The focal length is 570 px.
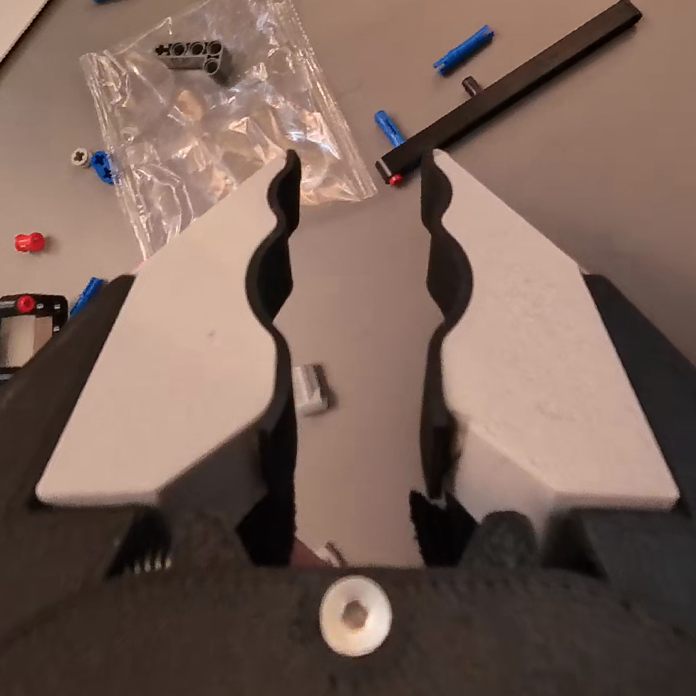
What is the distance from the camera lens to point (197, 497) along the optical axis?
7.1 centimetres

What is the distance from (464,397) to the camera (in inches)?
2.99

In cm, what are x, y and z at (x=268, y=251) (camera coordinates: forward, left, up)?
(9.9, 1.4, 1.8)

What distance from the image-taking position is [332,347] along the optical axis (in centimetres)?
19.9

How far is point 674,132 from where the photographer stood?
0.568 ft

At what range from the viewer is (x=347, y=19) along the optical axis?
20.0 cm

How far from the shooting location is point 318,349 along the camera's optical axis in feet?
0.66

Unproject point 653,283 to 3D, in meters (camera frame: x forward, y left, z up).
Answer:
(0.175, -0.095, 0.021)

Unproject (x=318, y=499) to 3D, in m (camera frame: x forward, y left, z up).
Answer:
(0.198, 0.009, -0.044)

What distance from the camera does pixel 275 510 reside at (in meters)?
0.20

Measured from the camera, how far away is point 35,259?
0.23 meters

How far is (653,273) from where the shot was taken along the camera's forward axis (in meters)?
0.17
